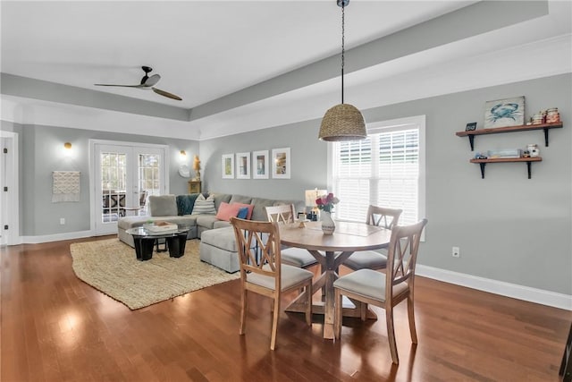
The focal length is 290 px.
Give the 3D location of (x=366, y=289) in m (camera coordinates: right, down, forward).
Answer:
(0.61, 0.74, 2.17)

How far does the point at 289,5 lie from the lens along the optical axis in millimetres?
2781

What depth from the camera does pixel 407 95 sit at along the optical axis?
3.91m

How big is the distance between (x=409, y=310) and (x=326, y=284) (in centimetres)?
72

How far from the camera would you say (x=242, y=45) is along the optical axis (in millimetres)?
3600

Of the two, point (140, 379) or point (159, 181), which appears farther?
point (159, 181)

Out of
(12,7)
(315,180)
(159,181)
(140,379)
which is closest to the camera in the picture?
(140,379)

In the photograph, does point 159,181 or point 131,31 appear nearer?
point 131,31

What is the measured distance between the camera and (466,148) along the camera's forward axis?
3.44 metres

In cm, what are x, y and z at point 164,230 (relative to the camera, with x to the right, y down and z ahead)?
(-192, 62, 457)

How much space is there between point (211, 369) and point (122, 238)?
4551 mm

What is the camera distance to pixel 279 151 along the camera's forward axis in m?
5.69

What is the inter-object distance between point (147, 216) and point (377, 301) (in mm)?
5701

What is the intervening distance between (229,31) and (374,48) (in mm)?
1731

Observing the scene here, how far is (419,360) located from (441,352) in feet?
0.78

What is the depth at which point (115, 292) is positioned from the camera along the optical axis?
326cm

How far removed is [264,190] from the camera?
20.2ft

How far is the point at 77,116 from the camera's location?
19.8 feet

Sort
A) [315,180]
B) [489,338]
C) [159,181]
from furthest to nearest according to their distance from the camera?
[159,181]
[315,180]
[489,338]

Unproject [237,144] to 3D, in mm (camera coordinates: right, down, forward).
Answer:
(-1146, -1094, 6777)

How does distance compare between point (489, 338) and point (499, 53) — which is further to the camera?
point (499, 53)

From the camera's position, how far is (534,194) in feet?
9.97

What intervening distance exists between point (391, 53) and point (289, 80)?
1.67 m
